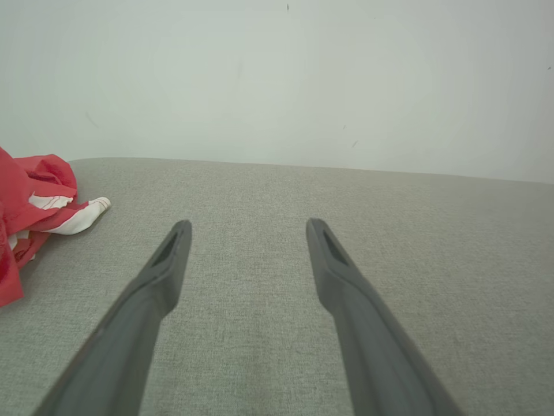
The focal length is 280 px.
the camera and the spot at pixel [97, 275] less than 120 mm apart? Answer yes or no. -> No
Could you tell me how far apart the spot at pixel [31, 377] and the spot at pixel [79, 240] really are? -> I'd say 135 mm.
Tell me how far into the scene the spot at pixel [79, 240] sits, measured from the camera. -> Roughly 260 mm from the viewpoint.
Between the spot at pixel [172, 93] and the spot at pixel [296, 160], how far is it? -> 307 mm
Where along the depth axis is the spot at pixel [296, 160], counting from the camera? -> Its depth is about 669 mm.
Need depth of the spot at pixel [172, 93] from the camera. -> Its depth is about 573 mm.
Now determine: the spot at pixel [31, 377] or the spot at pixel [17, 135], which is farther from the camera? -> Looks like the spot at pixel [17, 135].
